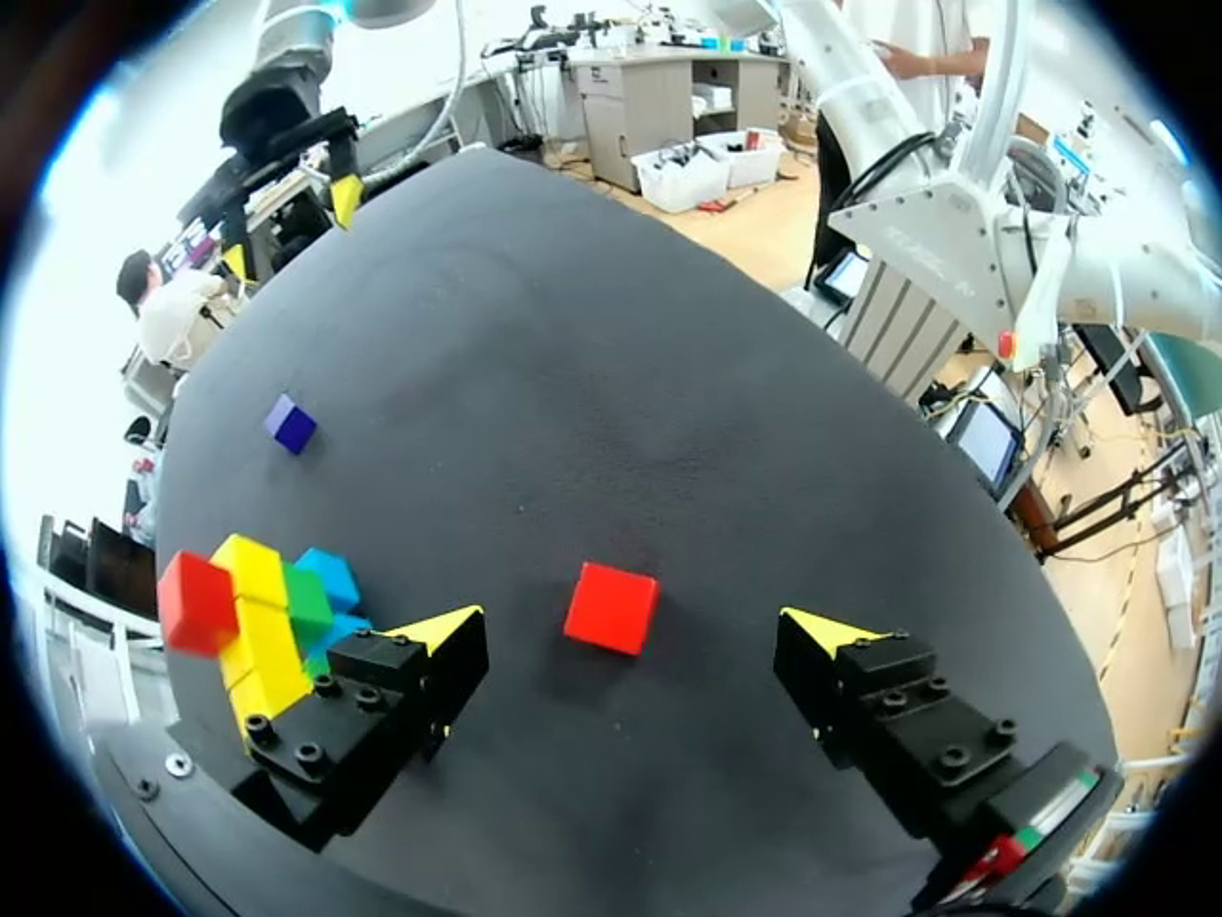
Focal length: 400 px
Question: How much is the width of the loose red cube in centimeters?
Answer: 3.2

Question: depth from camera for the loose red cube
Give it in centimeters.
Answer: 15.1

